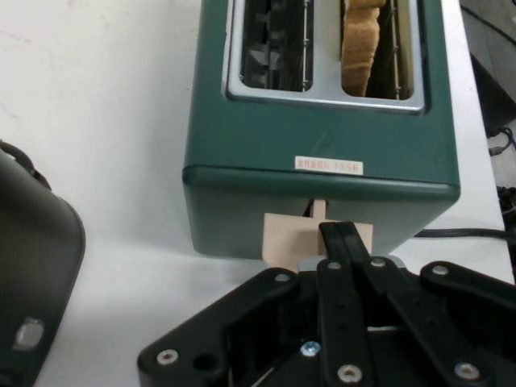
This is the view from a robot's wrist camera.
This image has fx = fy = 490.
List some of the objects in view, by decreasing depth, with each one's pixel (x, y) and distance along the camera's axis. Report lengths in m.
1. black plastic object: [498, 110]; 1.053 m
2. black plastic object: [42, 238]; 0.285 m
3. green toaster: [274, 128]; 0.220 m
4. bread slice: [361, 32]; 0.220 m
5. black plastic object: [359, 319]; 0.114 m

